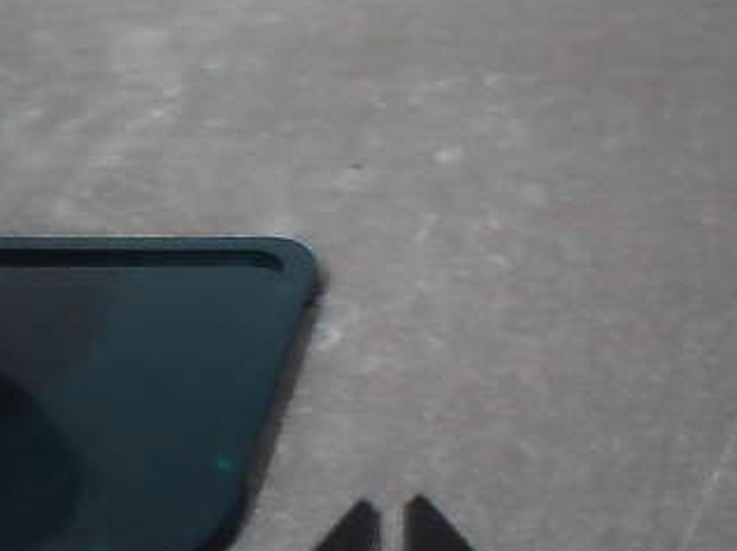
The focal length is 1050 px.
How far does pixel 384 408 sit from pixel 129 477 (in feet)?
0.256

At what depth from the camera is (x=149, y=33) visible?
0.621m

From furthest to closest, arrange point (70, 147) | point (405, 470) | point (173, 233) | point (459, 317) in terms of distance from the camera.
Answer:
point (70, 147)
point (173, 233)
point (459, 317)
point (405, 470)

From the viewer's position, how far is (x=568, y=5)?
610mm

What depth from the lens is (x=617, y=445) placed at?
30.0 cm

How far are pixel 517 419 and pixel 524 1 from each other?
1.225ft

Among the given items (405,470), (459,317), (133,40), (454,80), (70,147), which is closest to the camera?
(405,470)

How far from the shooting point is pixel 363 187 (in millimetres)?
443

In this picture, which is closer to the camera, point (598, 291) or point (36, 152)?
point (598, 291)

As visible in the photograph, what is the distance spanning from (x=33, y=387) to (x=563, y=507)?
17.4 centimetres

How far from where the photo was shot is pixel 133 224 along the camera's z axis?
0.430 meters

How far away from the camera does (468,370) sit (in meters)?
0.333

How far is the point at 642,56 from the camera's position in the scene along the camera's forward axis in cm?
53.8

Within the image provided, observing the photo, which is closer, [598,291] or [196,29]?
[598,291]

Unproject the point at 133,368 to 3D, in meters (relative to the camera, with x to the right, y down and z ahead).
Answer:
(-0.077, 0.031, 0.345)

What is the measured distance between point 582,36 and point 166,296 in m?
0.302

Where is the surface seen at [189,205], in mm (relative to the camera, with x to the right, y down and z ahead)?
(-75, -29, 440)

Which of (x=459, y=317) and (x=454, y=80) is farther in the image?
(x=454, y=80)

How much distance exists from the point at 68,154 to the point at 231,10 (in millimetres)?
196

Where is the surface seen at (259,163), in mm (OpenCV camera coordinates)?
(-49, -50, 470)

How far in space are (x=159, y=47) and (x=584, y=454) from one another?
39.8 cm

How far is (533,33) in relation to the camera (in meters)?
0.575

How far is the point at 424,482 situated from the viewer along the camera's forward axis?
0.963 ft
